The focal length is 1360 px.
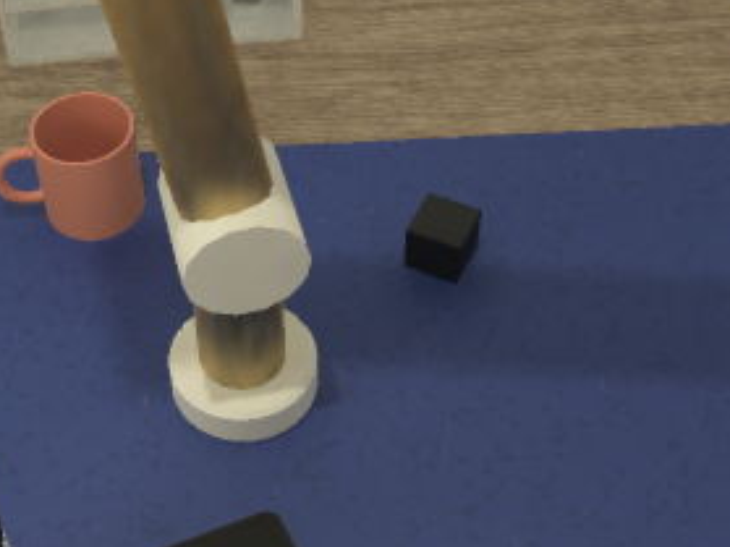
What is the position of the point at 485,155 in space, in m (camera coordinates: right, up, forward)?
(0.098, 0.097, 1.144)

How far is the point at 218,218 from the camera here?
80.6 cm

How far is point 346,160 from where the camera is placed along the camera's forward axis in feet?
3.730

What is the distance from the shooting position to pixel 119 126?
1076mm

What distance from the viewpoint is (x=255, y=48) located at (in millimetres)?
2657

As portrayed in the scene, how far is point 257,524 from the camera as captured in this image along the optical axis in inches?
35.73

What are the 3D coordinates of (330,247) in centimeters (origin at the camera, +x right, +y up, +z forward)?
(-2.7, 2.1, 107.6)

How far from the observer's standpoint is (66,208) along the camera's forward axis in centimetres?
104.9

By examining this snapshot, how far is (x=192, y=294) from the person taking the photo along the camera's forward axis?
830mm

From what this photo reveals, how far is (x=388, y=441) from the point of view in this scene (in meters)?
0.963

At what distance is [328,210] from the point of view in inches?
43.34
